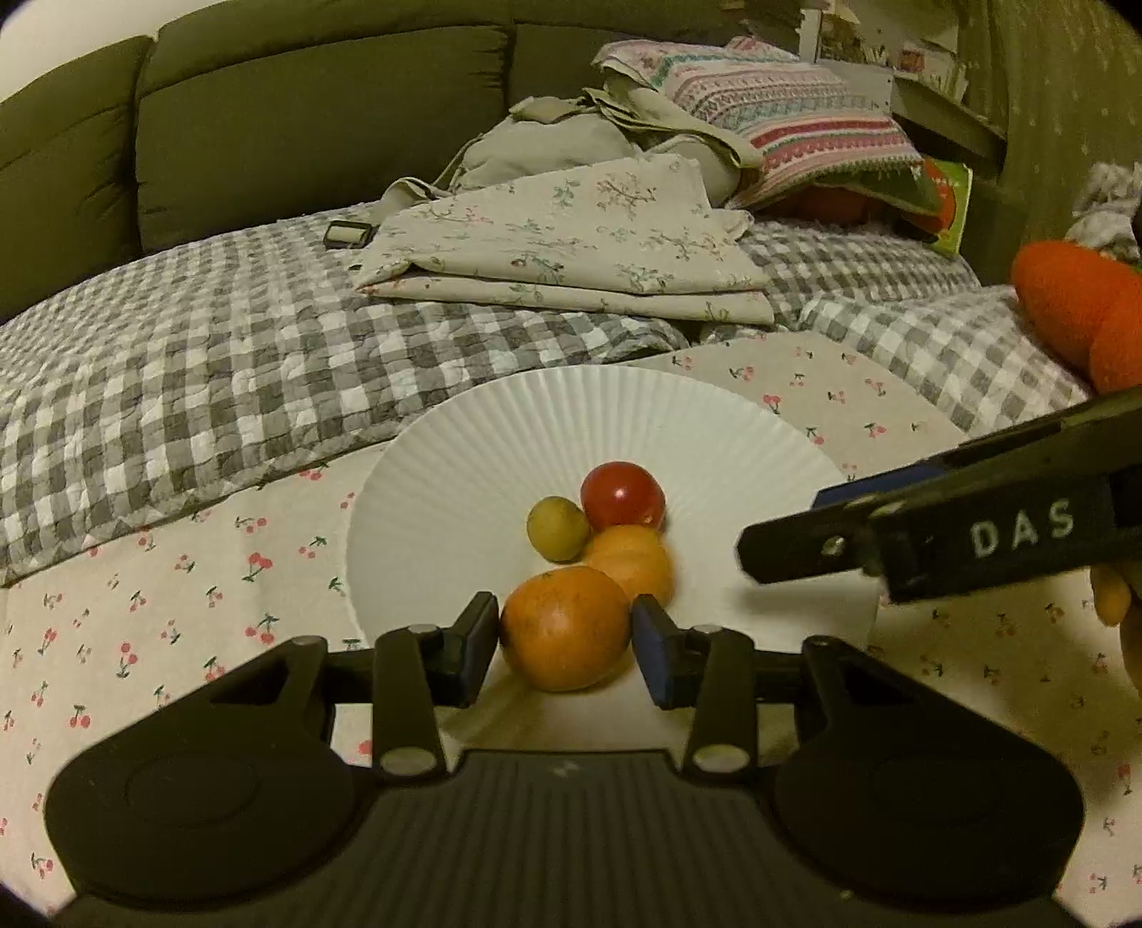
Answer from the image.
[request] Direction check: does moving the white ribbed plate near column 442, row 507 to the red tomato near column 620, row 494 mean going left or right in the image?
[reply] Right.
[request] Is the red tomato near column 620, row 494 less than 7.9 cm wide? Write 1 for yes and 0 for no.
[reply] 1
